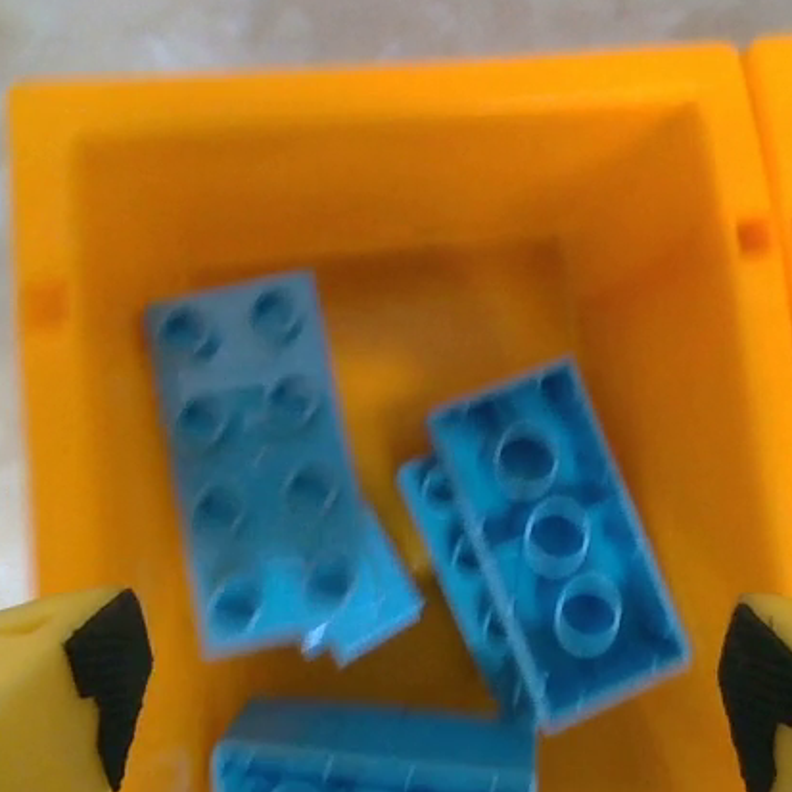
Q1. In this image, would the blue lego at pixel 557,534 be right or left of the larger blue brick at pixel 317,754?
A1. right

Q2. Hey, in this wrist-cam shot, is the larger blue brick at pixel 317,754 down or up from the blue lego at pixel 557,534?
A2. down

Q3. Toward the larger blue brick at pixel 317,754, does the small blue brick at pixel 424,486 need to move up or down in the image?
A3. down

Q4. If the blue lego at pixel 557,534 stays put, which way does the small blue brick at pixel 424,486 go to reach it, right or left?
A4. right

